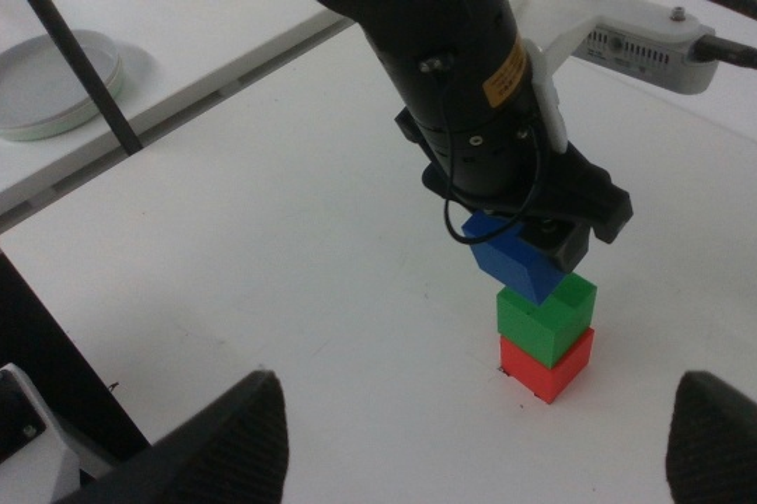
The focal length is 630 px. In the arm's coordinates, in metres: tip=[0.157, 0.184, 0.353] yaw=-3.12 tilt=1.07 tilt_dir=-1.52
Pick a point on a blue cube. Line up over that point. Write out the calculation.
Blue cube: at (516, 262)
Going straight down, the gripper lands: below the image
Offset right in the image ≈ 0.026 m
Offset up in the image ≈ 0.179 m
Image right, in the arm's axes = (cos(yaw), sin(yaw)) = (cos(-3.12), sin(-3.12)) = (-1.000, -0.022)
Image up, in the arm's axes = (-sin(yaw), cos(yaw)) = (0.022, -1.000)
Move = offset right × image right + offset up × image up = 0.026 × (-1.000, -0.022) + 0.179 × (0.022, -1.000) = (-0.022, -0.180) m
Goal = tip + move = (0.157, 0.184) + (-0.022, -0.180) = (0.135, 0.004) m
Length of the move = √((-0.022)² + (-0.180)²) = 0.181 m
Lined up before moving (within 0.02 m)? 0.181 ≥ 0.02, so no
